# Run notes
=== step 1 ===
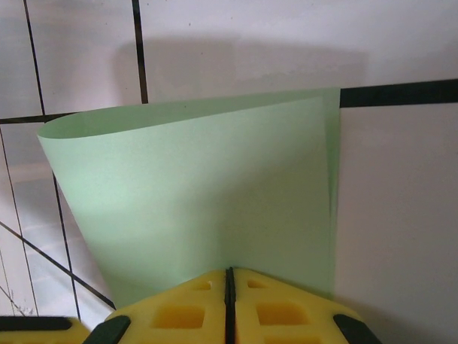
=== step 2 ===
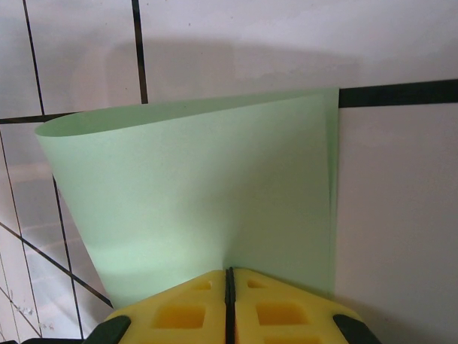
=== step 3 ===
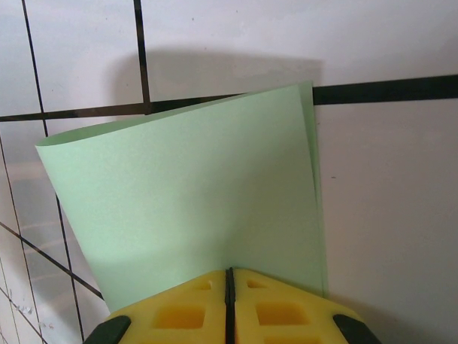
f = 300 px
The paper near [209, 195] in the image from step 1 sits 8.2 centimetres from the camera.
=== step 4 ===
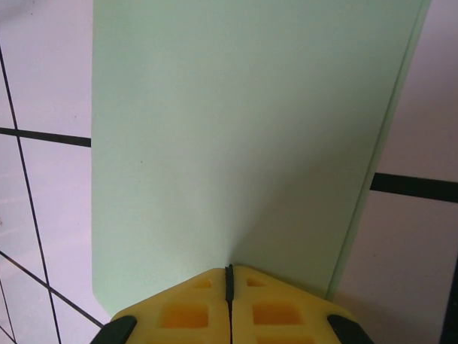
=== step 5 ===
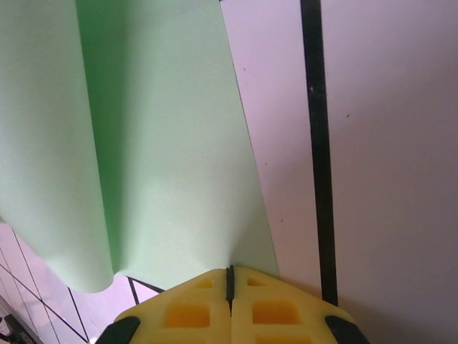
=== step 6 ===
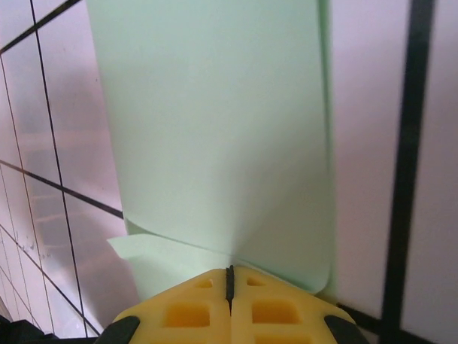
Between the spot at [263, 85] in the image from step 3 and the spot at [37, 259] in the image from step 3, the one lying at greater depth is the spot at [37, 259] in the image from step 3.
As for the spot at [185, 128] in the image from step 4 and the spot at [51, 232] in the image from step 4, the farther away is the spot at [51, 232] in the image from step 4.
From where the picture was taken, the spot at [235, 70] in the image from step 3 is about 7.8 centimetres away.
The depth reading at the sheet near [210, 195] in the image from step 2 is 8.3 centimetres.
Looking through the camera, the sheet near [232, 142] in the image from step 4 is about 8.3 centimetres away.
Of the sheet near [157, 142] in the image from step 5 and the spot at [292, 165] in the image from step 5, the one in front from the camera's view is the spot at [292, 165] in the image from step 5.
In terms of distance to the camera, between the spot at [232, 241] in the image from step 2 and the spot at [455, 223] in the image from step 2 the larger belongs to the spot at [232, 241] in the image from step 2.
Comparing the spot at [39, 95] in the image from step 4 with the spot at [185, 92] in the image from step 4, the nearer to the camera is the spot at [185, 92] in the image from step 4.
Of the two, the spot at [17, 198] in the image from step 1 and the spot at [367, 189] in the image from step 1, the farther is the spot at [17, 198] in the image from step 1.
